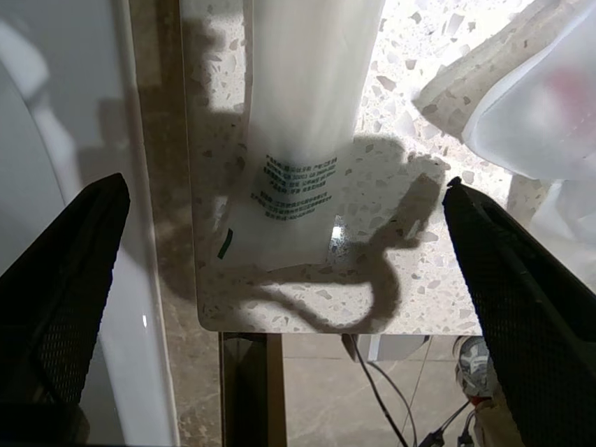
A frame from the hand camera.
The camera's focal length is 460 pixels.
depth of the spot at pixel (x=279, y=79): 112 mm
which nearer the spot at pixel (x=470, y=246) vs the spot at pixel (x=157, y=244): the spot at pixel (x=470, y=246)
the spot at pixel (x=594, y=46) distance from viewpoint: 115 mm
